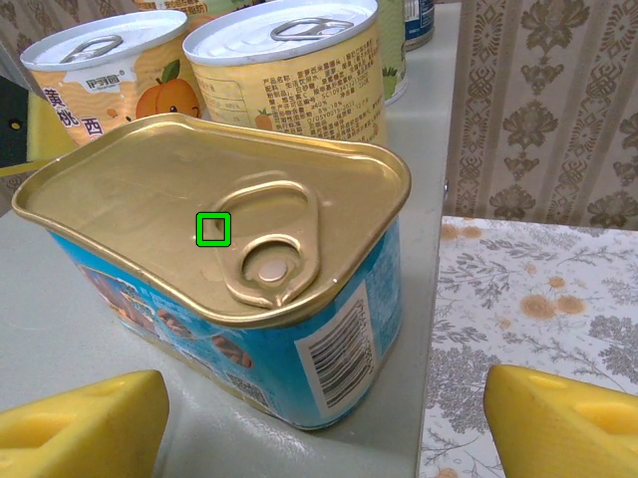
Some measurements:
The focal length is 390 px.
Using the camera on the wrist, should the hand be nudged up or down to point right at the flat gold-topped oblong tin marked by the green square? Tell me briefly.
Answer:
Should be up.
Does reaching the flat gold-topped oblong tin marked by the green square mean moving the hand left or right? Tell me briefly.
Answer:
Looks like left.
